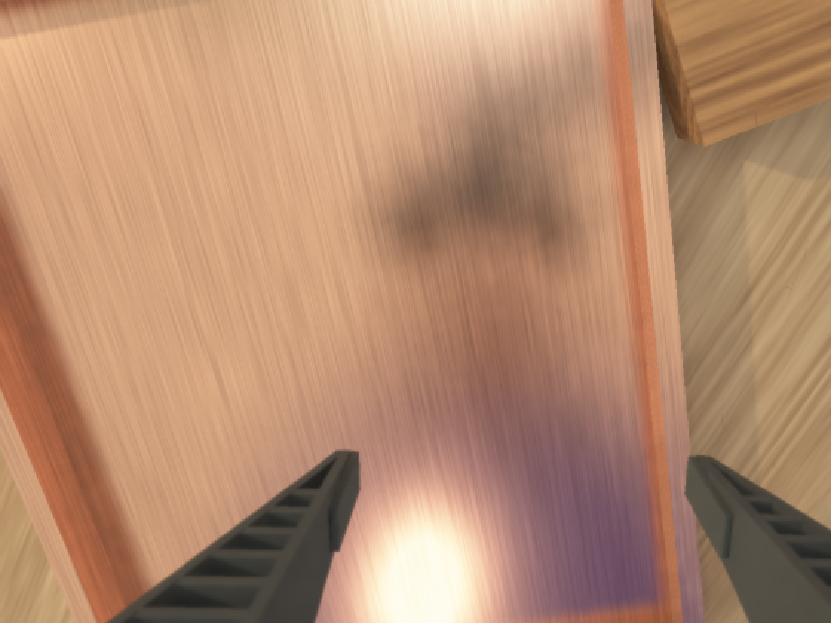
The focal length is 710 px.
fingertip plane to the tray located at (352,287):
0.094 m
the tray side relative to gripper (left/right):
left
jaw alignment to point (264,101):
left 0.077 m, then up 0.080 m
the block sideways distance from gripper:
right 0.077 m
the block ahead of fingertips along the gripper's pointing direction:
0.067 m
